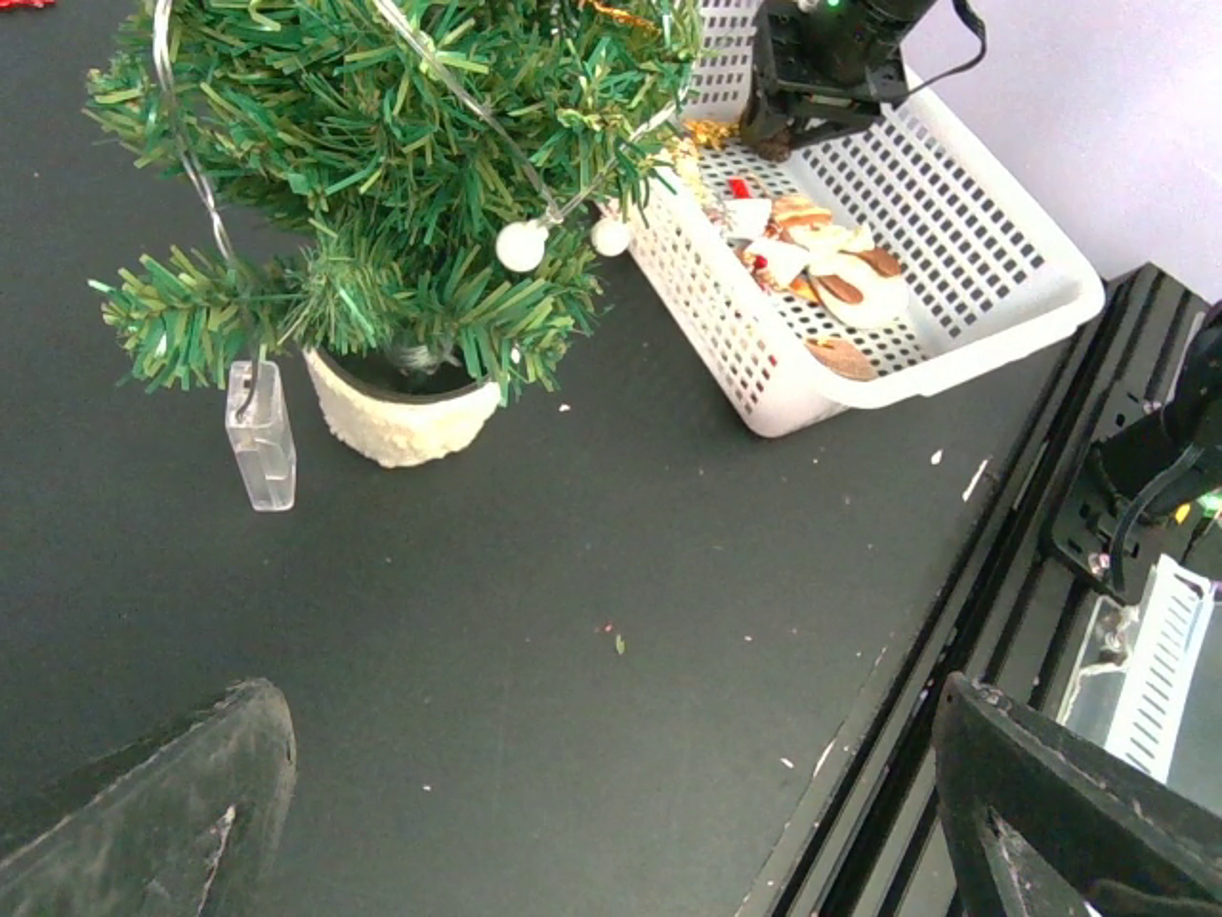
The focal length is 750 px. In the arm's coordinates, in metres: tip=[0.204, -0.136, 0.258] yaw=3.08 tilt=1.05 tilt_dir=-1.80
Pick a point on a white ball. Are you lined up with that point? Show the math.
White ball: at (524, 239)
Spot straight below the gripper: (446, 876)
Offset right in the image ≈ -0.013 m (measured parallel to the ground, though from here the point appears right of the landing spot)
Offset up in the image ≈ 0.162 m
Image right, in the arm's axes = (cos(yaw), sin(yaw)) = (cos(3.08), sin(3.08)) = (-0.998, 0.062)
Image up, in the arm's axes = (-sin(yaw), cos(yaw)) = (-0.062, -0.998)
Move = offset right * image right + offset up * image up = -0.013 * (-0.998, 0.062) + 0.162 * (-0.062, -0.998) = (0.003, -0.162) m
New position = tip + move = (0.204, -0.136) + (0.003, -0.162) = (0.207, -0.298) m
Distance to move = sqrt(0.003^2 + (-0.162)^2) = 0.162 m
Lined up (within 0.02 m)? 0.162 >= 0.02, so no
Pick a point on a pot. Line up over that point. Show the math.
Pot: at (401, 430)
Spot straight below the gripper: (446, 876)
Offset right in the image ≈ -0.047 m
Offset up in the image ≈ 0.175 m
Image right, in the arm's axes = (cos(yaw), sin(yaw)) = (cos(3.08), sin(3.08)) = (-0.998, 0.062)
Image up, in the arm's axes = (-sin(yaw), cos(yaw)) = (-0.062, -0.998)
Move = offset right * image right + offset up * image up = -0.047 * (-0.998, 0.062) + 0.175 * (-0.062, -0.998) = (0.036, -0.178) m
New position = tip + move = (0.204, -0.136) + (0.036, -0.178) = (0.240, -0.314) m
Distance to move = sqrt(0.036^2 + (-0.178)^2) = 0.182 m
Lined up already (within 0.02 m)? 0.182 >= 0.02, so no
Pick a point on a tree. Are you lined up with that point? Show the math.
Tree: at (319, 123)
Spot straight below the gripper: (446, 876)
Offset right in the image ≈ -0.072 m
Offset up in the image ≈ 0.156 m
Image right, in the arm's axes = (cos(yaw), sin(yaw)) = (cos(3.08), sin(3.08)) = (-0.998, 0.062)
Image up, in the arm's axes = (-sin(yaw), cos(yaw)) = (-0.062, -0.998)
Move = offset right * image right + offset up * image up = -0.072 * (-0.998, 0.062) + 0.156 * (-0.062, -0.998) = (0.062, -0.160) m
New position = tip + move = (0.204, -0.136) + (0.062, -0.160) = (0.266, -0.296) m
Distance to move = sqrt(0.062^2 + (-0.160)^2) = 0.172 m
Lined up (within 0.02 m)? 0.172 >= 0.02, so no
